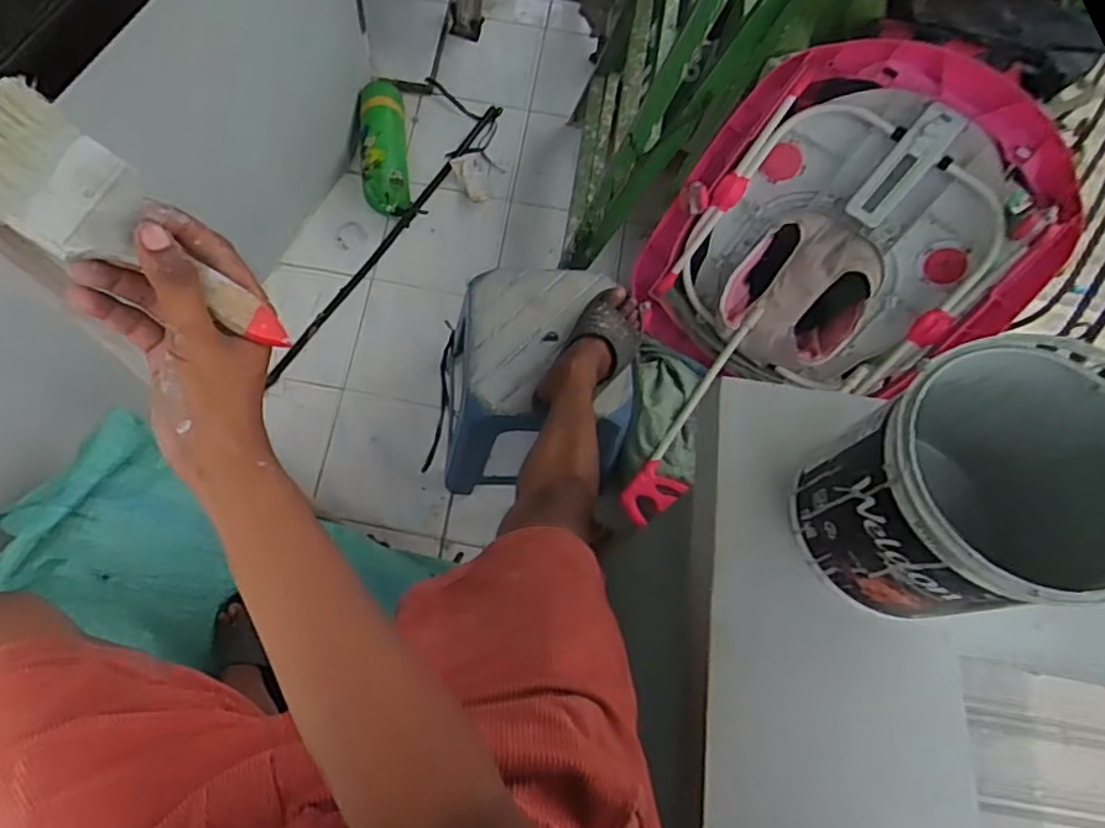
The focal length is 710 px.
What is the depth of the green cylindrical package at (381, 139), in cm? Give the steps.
Opposite edges: (377, 78), (388, 216)
True size ≈ 36.2 cm
Size in pixels = √((388 − 377)² + (216 − 78)²) = 138 px
Distance = focal length × true size ÷ size in pixels = 710 × 36.2 ÷ 138 = 186.2 cm
